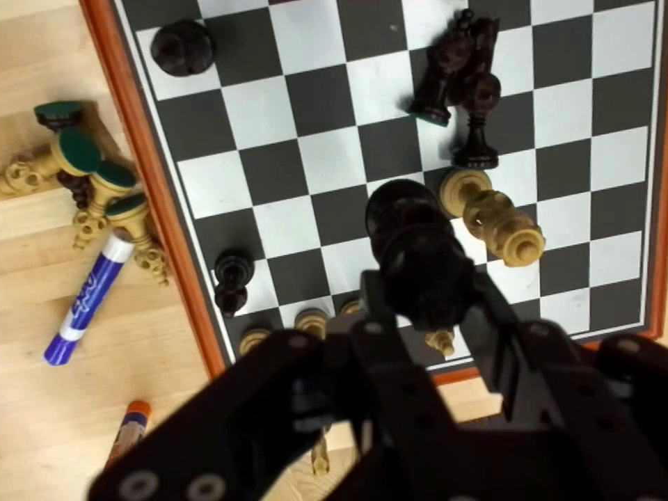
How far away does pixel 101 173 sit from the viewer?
0.319 m

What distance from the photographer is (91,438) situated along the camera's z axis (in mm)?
427

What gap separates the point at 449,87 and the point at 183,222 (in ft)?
0.636

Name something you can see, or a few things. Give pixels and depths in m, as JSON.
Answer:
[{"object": "marker", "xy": [89, 300], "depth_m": 0.359}, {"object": "black king", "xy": [405, 209], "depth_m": 0.186}]

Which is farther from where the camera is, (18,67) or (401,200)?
(18,67)

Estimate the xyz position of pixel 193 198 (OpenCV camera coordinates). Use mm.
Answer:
(-93, -34, 339)

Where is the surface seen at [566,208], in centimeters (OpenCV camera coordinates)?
(16.9, -3.1, 36.9)

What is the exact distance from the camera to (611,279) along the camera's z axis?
0.397 m

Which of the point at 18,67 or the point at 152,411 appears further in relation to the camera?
the point at 152,411

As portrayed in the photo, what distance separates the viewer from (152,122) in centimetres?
31.9

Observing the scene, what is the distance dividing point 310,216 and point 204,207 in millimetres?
71

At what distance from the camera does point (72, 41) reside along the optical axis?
0.311 m

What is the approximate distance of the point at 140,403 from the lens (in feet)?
1.359

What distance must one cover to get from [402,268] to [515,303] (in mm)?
269

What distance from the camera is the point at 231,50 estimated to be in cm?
30.7

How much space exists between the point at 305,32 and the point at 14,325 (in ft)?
0.976

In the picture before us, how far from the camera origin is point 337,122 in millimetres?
330

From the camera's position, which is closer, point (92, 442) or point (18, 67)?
point (18, 67)
